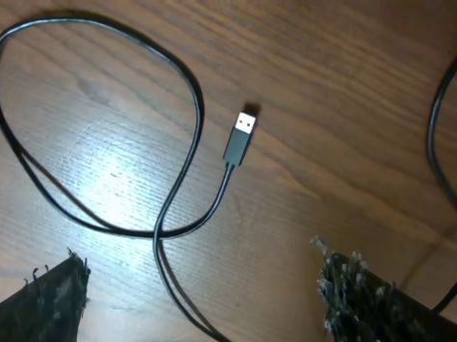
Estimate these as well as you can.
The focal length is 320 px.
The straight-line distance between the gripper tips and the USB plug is 15.1 centimetres.
